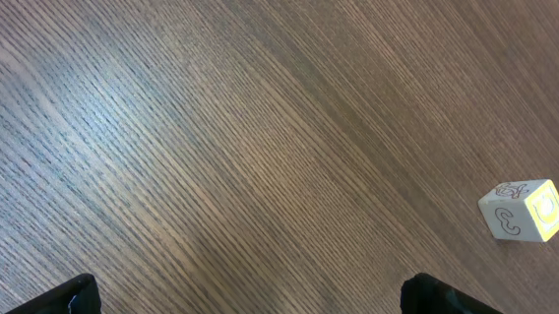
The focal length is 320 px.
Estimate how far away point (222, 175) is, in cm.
17.0
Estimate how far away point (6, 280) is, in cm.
13.4
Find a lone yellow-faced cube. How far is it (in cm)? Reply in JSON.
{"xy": [524, 210], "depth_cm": 19.5}
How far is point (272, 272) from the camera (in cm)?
17.1
